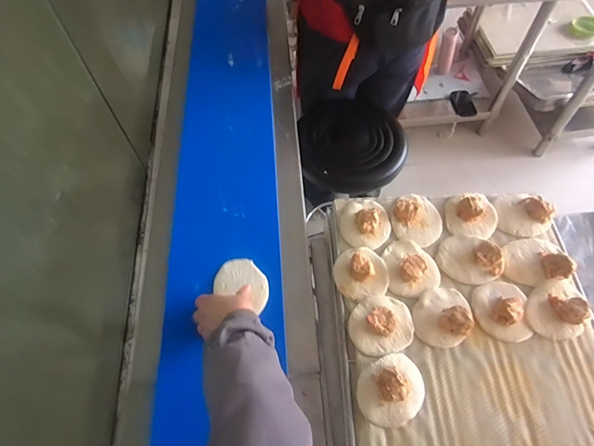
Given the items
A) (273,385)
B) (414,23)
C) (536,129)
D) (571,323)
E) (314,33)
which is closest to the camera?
(273,385)

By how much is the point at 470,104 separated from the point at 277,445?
6.017 feet

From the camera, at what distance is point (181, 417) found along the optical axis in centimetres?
61.7

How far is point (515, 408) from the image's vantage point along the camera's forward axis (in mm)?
556

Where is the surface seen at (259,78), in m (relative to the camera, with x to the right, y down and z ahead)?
(-0.091, -0.347, 0.944)

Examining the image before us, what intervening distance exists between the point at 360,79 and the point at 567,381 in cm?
80.6

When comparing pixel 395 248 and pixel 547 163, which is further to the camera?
pixel 547 163

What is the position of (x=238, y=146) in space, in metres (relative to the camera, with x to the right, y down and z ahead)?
(-0.125, -0.163, 0.835)

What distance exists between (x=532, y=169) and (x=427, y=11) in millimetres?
1304

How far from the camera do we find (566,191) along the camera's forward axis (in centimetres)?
182.4

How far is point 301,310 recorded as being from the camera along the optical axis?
0.663 m

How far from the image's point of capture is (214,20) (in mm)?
1085

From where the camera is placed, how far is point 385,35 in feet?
2.938

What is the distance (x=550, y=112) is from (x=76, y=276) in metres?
1.895

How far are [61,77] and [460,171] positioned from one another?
172.6 centimetres

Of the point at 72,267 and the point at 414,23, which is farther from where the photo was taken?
the point at 72,267

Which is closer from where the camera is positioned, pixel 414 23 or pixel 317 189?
pixel 414 23

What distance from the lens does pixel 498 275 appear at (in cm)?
65.7

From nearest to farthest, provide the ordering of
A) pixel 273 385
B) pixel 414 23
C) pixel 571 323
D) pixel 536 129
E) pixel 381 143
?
pixel 273 385 < pixel 571 323 < pixel 414 23 < pixel 381 143 < pixel 536 129

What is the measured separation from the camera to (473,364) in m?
0.586

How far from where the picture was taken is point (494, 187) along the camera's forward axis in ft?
6.186

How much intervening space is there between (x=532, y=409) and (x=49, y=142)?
97.6 centimetres

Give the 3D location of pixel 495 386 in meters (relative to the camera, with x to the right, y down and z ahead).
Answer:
(0.290, 0.239, 0.570)
